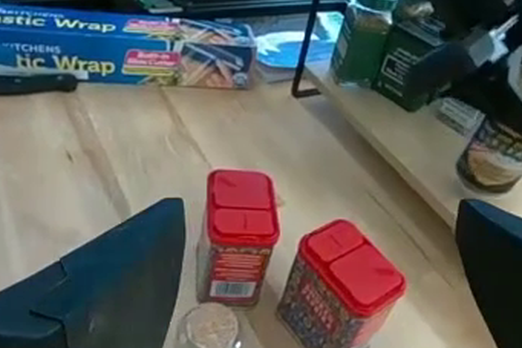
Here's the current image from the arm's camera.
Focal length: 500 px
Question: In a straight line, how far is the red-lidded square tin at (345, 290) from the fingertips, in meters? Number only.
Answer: 0.208

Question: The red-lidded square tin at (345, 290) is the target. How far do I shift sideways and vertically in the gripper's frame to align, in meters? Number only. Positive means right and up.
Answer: 0.031, -0.138

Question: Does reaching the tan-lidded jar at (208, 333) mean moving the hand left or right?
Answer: left

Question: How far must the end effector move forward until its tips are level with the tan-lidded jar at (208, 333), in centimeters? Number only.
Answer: 13.1

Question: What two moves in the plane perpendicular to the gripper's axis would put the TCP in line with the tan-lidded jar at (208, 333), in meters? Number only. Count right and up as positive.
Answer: -0.050, -0.151

